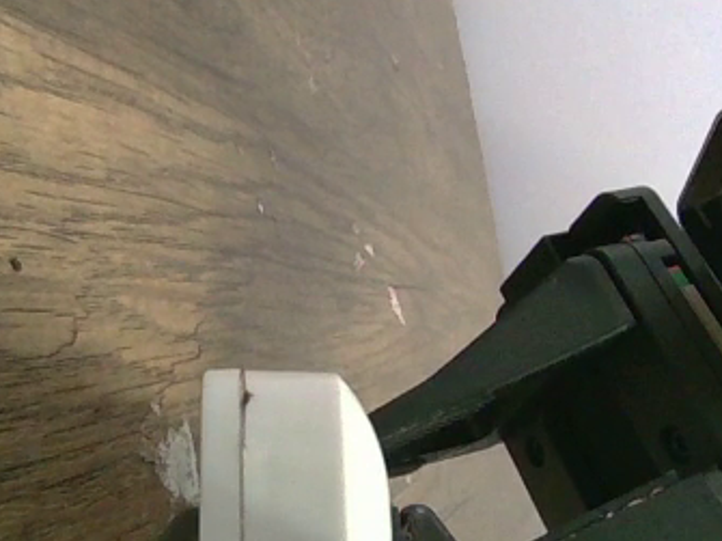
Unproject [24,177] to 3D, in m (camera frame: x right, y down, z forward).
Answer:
(-0.055, -0.015, 0.134)

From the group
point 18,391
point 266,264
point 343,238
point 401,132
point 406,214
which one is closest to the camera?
point 18,391

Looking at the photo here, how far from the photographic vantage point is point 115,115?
0.165m

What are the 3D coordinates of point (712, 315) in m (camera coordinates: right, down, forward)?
(0.076, 0.010, 0.189)

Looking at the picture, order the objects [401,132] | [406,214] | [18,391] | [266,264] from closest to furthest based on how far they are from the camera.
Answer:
[18,391] < [266,264] < [406,214] < [401,132]

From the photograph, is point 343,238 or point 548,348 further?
point 343,238

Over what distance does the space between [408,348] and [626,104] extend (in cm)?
50.9

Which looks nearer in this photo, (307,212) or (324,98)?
(307,212)

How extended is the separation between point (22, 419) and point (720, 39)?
77.9cm

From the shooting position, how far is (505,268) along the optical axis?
2.620 ft

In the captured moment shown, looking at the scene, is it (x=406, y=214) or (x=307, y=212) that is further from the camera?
(x=406, y=214)

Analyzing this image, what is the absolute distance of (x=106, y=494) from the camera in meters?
0.140

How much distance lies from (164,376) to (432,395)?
2.11 inches

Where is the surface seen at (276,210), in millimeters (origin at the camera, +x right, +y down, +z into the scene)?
(-25, -18, 244)

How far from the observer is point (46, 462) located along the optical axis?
0.127m

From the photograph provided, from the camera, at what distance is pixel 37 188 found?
13.6 cm

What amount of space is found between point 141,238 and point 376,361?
16.3 centimetres

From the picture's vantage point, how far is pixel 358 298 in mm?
310

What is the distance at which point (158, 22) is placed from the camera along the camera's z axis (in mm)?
191

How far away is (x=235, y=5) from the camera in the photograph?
0.243 meters

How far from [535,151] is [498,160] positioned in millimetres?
34

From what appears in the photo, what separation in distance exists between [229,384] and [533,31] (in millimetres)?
783

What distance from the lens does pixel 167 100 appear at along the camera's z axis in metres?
0.189
